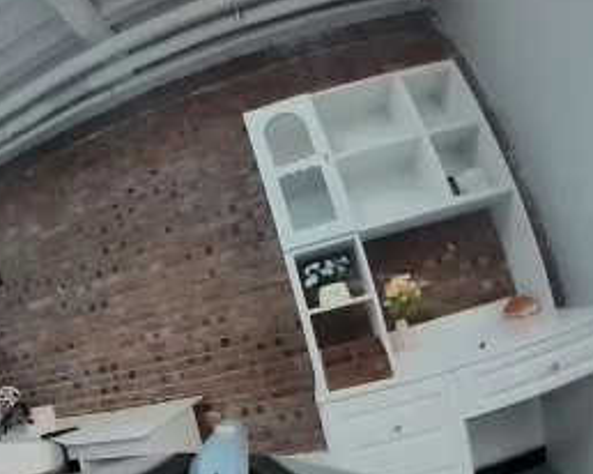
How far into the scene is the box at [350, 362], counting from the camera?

99.3 cm.

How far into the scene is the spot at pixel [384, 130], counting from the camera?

173.5 cm.

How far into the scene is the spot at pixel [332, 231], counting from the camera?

138.5 cm.

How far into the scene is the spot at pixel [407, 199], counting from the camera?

166.0 cm.

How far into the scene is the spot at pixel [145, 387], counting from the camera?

156.3 cm.

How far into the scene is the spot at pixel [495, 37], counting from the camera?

157.2 cm.

